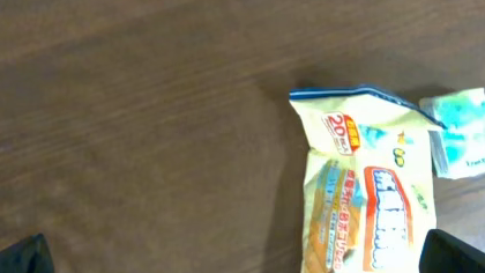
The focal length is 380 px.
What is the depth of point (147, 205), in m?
0.337
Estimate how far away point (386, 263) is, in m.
0.291
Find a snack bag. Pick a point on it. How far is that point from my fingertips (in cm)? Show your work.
Where the fingertips would meet: pixel (236, 253), depth ≈ 9.5 cm
Snack bag: pixel (370, 207), depth ≈ 29.6 cm
Forward = object depth − fingertip depth = 29.6 − 9.5 = 20.1 cm
Right of the fingertips ≈ 10.4 cm
Down from the fingertips ≈ 3.5 cm
Distance = √(forward² + right² + down²) = √(20.1² + 10.4² + 3.5²) = 22.9 cm
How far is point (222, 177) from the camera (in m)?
0.344
